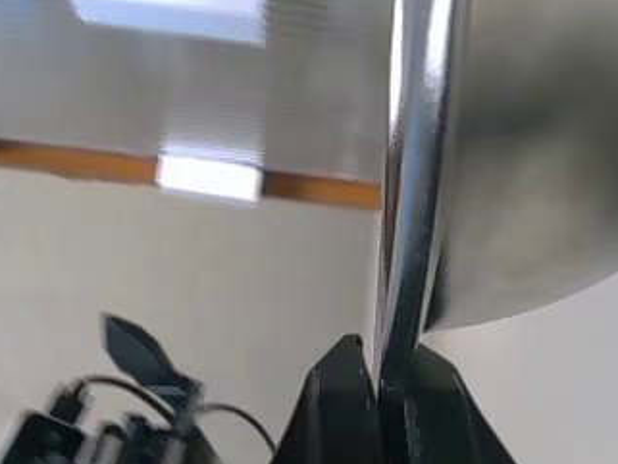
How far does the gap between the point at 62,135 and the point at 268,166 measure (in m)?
0.13

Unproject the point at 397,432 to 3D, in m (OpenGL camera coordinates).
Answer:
(0.010, -0.022, -0.081)

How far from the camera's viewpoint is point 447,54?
0.07 metres

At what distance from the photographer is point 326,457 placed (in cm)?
7.6

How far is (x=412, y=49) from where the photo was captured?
75 millimetres

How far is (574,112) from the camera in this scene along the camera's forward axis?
83 mm

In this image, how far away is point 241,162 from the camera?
50.5 cm

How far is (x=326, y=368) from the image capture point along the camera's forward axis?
8.9 centimetres

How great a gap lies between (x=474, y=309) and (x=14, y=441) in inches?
14.55

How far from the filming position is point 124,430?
400mm

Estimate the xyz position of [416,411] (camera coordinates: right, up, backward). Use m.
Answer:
(0.012, -0.020, -0.081)

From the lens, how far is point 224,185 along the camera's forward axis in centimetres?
50.7

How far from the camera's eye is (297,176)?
0.52 meters

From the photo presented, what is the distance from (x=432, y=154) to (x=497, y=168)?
11 millimetres

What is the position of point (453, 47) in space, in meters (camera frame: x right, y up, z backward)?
(0.014, 0.017, -0.074)

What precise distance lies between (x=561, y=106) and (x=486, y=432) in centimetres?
3.6

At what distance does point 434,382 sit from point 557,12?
0.135ft
